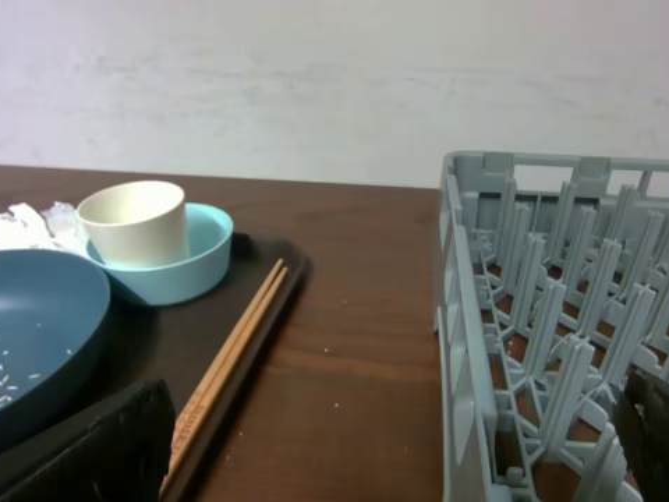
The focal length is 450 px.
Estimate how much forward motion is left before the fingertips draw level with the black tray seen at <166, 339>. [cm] 21.2 cm
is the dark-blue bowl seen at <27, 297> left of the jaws Yes
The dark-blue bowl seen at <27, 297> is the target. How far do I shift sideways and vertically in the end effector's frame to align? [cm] 29.2 cm left and 11.4 cm down
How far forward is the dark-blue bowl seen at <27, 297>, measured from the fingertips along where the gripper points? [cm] 23.8 cm
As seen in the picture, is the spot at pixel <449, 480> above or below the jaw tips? Below
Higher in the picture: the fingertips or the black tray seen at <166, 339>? The black tray seen at <166, 339>
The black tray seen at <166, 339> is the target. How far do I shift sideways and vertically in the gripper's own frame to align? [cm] 17.0 cm left and 13.5 cm down
